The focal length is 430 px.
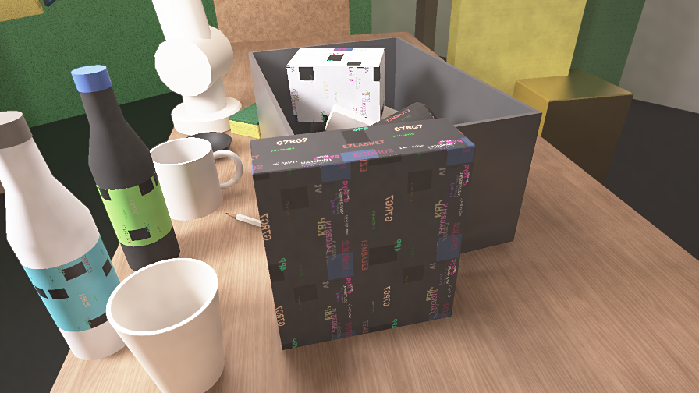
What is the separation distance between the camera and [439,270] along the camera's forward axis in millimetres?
400

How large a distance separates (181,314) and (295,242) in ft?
0.471

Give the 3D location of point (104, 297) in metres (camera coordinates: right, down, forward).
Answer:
(-0.220, 0.091, 0.386)

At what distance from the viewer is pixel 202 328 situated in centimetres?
33.4

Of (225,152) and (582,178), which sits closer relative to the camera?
(225,152)

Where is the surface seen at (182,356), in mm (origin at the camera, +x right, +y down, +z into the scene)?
(-130, 124, 334)

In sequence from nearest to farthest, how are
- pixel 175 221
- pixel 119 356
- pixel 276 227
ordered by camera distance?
pixel 276 227
pixel 119 356
pixel 175 221

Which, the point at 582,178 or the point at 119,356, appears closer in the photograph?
the point at 119,356

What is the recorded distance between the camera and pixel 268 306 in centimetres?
45.9

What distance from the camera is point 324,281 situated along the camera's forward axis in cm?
37.5

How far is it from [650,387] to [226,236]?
18.67 inches

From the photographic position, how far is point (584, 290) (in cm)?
46.6

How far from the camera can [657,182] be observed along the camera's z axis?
7.109 ft

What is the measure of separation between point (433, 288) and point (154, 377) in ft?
0.835

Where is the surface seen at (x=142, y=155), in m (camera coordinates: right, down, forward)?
(-0.217, -0.043, 0.451)

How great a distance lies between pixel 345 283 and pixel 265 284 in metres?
0.141

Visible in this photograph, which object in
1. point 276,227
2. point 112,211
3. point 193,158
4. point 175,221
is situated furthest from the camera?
point 193,158

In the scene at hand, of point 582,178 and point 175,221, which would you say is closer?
point 175,221

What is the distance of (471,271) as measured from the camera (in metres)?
0.495

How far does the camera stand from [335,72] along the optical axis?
0.563m

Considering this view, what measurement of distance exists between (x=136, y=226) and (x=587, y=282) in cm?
50.1

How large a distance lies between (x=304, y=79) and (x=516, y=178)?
298mm

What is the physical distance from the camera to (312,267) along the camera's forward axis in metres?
0.364
